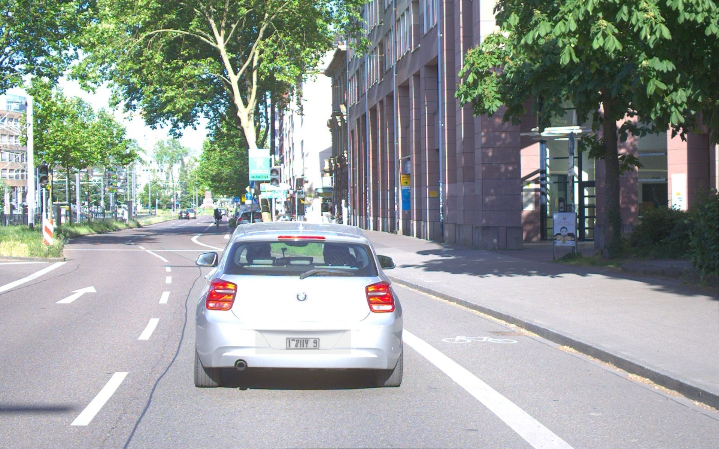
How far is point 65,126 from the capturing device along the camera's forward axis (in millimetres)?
70084

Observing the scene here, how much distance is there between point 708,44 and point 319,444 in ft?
42.3

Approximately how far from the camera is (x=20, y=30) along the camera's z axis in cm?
4247

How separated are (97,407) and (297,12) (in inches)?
2181

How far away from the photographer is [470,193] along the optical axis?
45.4 meters

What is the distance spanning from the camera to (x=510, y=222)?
40.9 metres

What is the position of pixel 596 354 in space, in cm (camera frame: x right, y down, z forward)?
(258, 144, 1384)

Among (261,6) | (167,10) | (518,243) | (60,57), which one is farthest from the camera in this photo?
(261,6)

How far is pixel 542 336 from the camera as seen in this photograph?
52.6 feet

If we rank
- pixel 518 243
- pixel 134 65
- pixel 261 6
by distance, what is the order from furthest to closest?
pixel 261 6 → pixel 134 65 → pixel 518 243

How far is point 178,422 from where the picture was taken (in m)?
9.32

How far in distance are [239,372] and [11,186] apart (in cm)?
4179

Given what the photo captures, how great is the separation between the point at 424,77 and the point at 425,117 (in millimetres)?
1795

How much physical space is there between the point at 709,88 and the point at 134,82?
4563 centimetres

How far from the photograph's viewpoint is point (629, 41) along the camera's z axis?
19020 millimetres

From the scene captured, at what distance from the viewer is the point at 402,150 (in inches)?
2715

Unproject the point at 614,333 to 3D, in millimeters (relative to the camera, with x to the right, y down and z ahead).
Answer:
(3001, 1320, 14965)

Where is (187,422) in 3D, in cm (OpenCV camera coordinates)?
(-123, 147, 936)

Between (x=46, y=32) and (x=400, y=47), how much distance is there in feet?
87.1

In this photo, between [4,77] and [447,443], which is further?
[4,77]

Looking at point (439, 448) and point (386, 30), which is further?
point (386, 30)

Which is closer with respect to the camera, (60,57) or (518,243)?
(518,243)

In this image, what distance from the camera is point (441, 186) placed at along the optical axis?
54.0 metres
